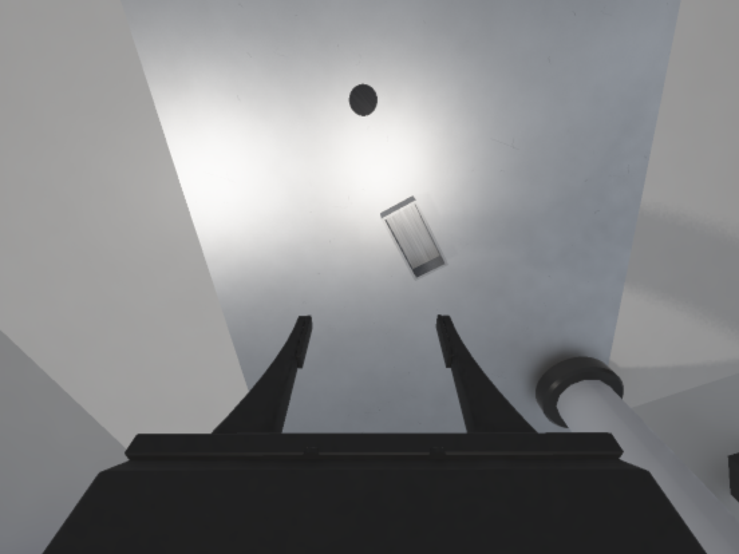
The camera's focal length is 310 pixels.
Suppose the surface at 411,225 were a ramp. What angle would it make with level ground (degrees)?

about 0°

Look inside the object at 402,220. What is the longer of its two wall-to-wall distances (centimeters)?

about 6 centimetres

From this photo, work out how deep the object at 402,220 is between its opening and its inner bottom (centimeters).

about 2 centimetres

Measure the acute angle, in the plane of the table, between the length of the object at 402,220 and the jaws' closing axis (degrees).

about 61°

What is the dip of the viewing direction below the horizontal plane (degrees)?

about 66°

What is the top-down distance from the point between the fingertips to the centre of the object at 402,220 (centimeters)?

about 4 centimetres

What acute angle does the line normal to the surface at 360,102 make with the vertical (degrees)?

about 0°

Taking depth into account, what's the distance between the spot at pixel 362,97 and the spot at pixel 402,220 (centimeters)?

about 11 centimetres

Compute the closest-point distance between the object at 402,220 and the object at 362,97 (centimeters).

about 8 centimetres

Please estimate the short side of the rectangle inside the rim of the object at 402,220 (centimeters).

about 3 centimetres

